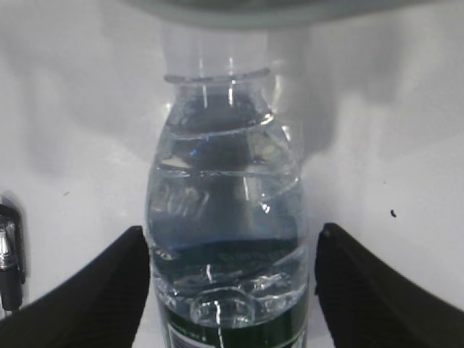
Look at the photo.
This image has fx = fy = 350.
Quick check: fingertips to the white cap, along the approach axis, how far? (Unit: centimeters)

5 centimeters

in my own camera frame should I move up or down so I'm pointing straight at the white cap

up

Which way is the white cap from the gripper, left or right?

left

